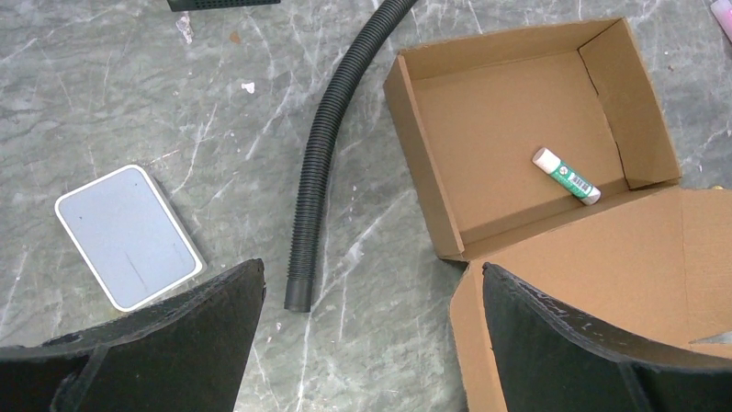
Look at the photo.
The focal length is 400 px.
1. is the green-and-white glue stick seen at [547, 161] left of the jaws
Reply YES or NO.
NO
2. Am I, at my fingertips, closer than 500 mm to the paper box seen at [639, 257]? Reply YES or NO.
YES
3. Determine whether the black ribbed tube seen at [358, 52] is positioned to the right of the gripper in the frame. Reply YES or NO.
NO
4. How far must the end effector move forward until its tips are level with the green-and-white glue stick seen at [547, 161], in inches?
~9.1 in
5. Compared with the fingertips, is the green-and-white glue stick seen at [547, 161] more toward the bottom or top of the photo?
top
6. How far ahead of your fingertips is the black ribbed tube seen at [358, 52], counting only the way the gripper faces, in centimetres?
~28.4 cm
